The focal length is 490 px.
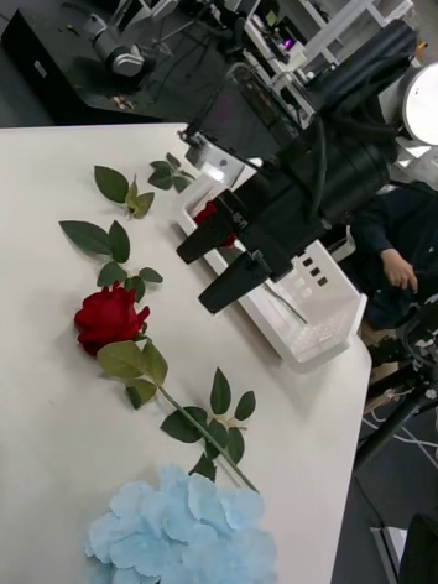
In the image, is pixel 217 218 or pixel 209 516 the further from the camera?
pixel 217 218

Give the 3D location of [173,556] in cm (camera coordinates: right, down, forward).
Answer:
(-3.4, 20.0, 36.4)

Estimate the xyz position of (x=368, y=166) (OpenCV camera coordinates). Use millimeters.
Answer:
(125, -106, 414)

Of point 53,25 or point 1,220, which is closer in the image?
point 1,220

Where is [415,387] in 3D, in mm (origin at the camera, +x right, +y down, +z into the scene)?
(514, 253, 1304)

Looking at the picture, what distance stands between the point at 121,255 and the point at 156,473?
0.29 meters

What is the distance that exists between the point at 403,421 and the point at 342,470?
0.58 meters

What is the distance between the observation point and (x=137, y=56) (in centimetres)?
243.8

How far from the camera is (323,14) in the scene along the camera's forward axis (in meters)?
5.80

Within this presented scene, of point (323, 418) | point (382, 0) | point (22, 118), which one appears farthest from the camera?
point (382, 0)

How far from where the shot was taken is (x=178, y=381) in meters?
0.61

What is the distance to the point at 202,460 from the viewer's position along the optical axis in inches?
22.26

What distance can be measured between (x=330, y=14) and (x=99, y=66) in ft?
14.44

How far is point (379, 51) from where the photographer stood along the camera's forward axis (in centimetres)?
40.9

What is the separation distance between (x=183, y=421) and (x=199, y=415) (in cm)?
3.2

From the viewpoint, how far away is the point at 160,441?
1.753 ft

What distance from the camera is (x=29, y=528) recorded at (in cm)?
37.7

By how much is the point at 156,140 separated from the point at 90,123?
1.41 meters

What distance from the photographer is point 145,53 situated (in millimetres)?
2566

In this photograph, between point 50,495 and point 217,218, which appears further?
point 217,218

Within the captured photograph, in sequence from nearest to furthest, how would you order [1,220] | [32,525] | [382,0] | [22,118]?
[32,525]
[1,220]
[22,118]
[382,0]

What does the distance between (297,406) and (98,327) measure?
1.358 ft

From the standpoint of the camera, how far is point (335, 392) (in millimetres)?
936
